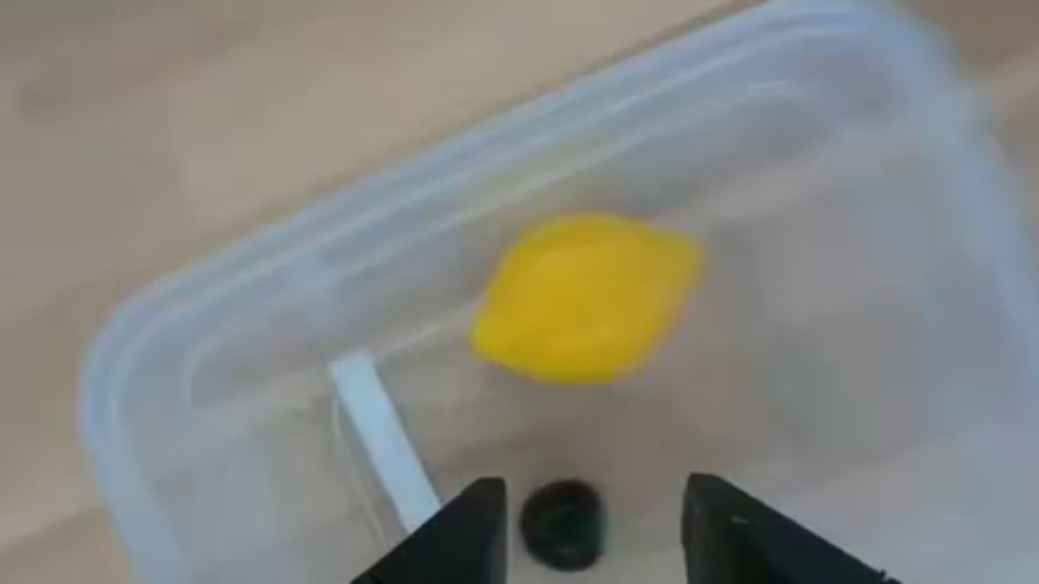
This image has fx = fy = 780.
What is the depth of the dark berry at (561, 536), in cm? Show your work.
Physical span ≈ 2.6 cm
Endpoints: (561, 479), (561, 570)
Span in the image = 570 - 479 = 91 px
Distance from the camera = focal length * physical span / span in the image = 780 * 2.6 / 91 = 22.3 cm
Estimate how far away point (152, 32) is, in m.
0.23
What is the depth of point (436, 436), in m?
0.23
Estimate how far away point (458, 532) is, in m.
0.09
